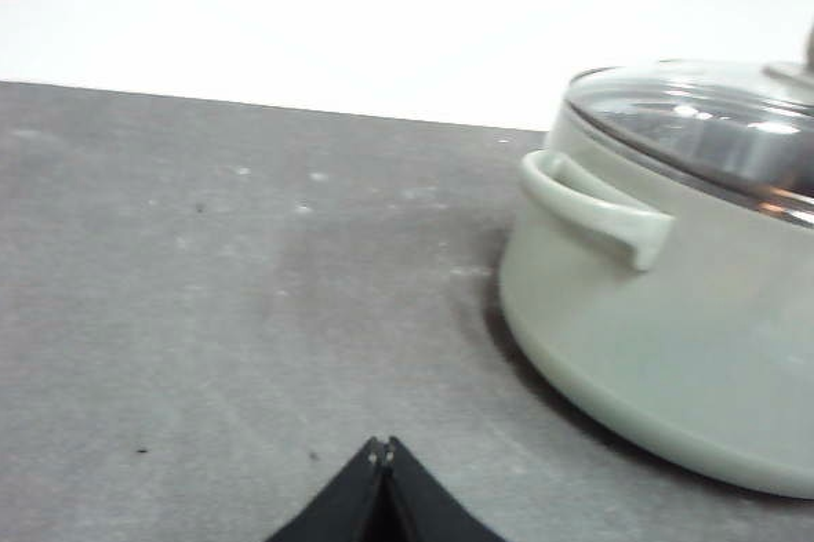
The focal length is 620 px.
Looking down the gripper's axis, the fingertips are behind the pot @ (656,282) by 13.1 centimeters.
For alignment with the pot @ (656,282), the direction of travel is right.
